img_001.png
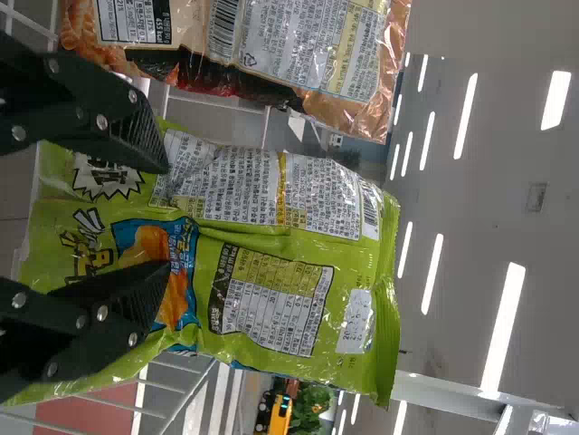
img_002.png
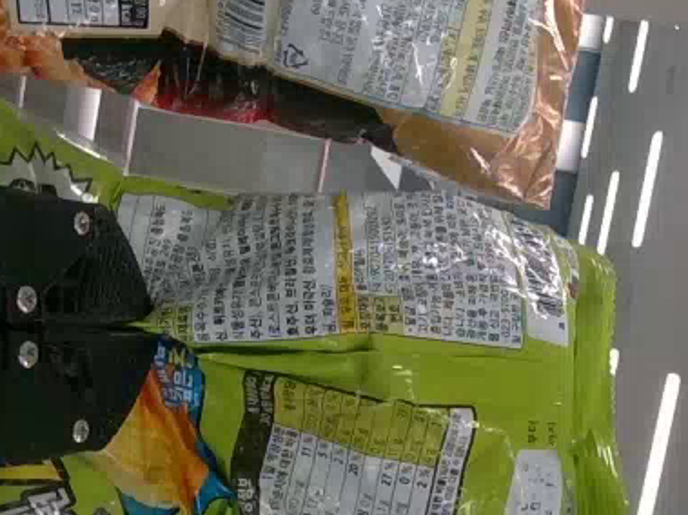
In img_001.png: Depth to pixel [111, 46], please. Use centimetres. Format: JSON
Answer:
{"answer_cm": 18.7}
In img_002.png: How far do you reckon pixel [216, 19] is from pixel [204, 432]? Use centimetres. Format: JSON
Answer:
{"answer_cm": 14.4}
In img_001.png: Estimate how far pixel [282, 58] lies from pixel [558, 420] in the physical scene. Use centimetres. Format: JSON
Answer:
{"answer_cm": 28.1}
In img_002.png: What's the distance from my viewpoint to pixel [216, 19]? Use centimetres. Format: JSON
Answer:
{"answer_cm": 23.6}
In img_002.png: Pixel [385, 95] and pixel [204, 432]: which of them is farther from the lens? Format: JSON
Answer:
{"answer": "pixel [385, 95]"}
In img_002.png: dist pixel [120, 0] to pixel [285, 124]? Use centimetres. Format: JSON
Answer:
{"answer_cm": 6.4}
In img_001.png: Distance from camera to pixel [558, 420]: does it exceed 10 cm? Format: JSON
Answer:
{"answer": true}
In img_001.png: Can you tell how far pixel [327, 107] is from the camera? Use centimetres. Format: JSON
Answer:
{"answer_cm": 22.7}
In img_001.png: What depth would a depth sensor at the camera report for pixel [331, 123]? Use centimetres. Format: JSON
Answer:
{"answer_cm": 23.1}
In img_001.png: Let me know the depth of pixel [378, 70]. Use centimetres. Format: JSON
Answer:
{"answer_cm": 22.0}
